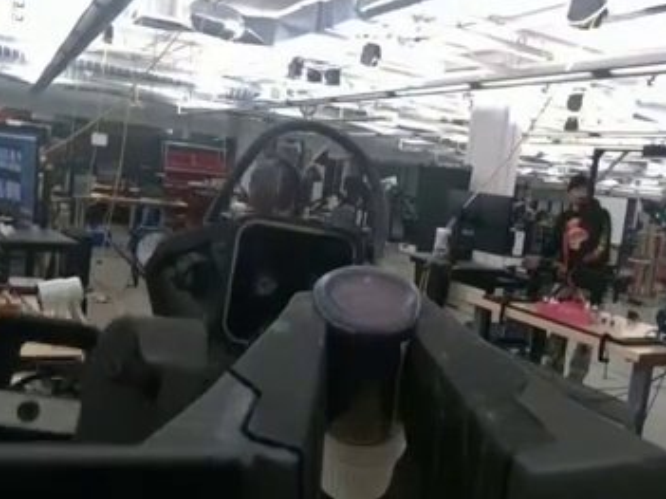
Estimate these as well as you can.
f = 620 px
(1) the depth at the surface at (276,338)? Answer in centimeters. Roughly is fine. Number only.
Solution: 9
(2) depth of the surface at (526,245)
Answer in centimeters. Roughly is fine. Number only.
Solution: 419
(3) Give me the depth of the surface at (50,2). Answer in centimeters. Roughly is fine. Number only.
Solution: 420
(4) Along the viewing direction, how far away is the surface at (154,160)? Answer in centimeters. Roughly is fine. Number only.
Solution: 548
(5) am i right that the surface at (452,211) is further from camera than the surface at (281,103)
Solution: no
